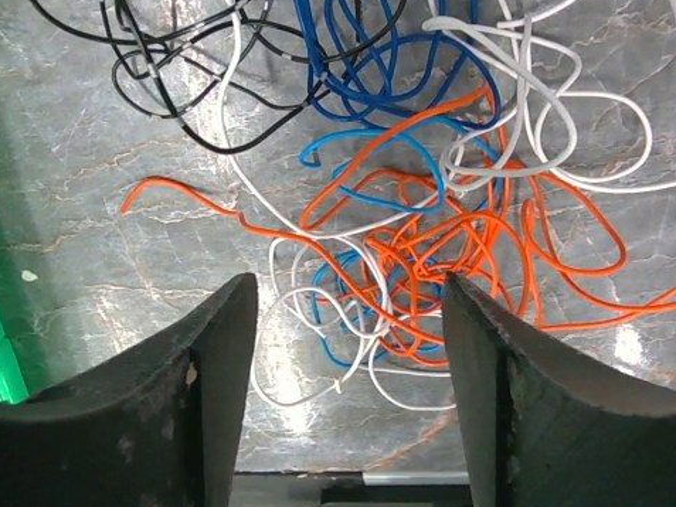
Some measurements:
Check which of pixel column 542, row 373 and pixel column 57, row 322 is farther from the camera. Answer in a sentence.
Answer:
As for pixel column 542, row 373 and pixel column 57, row 322, the farther away is pixel column 57, row 322.
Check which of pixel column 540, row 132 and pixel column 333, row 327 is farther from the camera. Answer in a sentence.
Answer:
As for pixel column 540, row 132 and pixel column 333, row 327, the farther away is pixel column 333, row 327.
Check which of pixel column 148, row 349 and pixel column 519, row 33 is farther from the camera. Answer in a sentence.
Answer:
As for pixel column 148, row 349 and pixel column 519, row 33, the farther away is pixel column 519, row 33.
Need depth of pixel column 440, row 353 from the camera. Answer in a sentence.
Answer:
Measured from the camera, pixel column 440, row 353 is 259 mm away.
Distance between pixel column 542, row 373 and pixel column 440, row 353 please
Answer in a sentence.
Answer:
A straight line from pixel column 542, row 373 to pixel column 440, row 353 would be 180 mm long.
